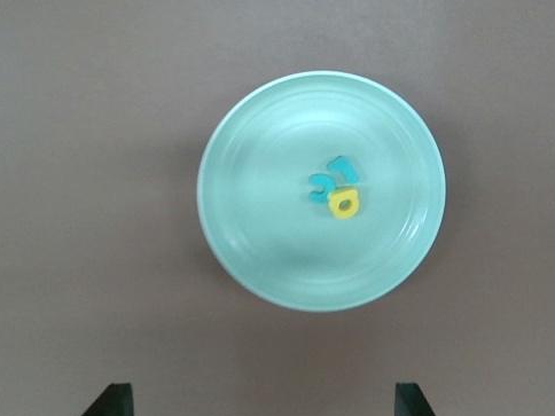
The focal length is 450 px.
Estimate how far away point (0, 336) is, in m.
0.429
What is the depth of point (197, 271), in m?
0.405
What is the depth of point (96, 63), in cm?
35.2
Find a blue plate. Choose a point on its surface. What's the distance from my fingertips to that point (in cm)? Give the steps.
Where the fingertips would meet: at (265, 392), depth ≈ 16.4 cm
Blue plate: at (327, 243), depth ≈ 38.7 cm
Forward = object depth - fingertip depth = 38.7 - 16.4 = 22.3 cm
Right of the fingertips ≈ 4.0 cm
Down from the fingertips ≈ -4.6 cm
Total distance = √(forward² + right² + down²) = √(22.3² + 4.0² + (-4.6)²) = 23.1 cm
